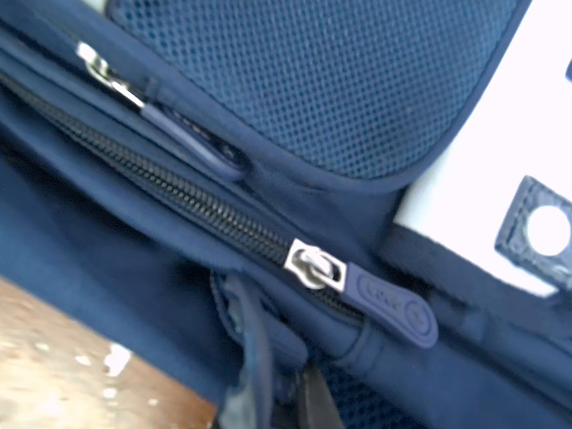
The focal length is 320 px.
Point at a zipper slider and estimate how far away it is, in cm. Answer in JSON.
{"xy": [385, 300], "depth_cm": 9.8}
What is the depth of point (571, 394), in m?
0.10
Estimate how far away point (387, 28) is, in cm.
9.7
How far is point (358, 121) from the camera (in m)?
0.10
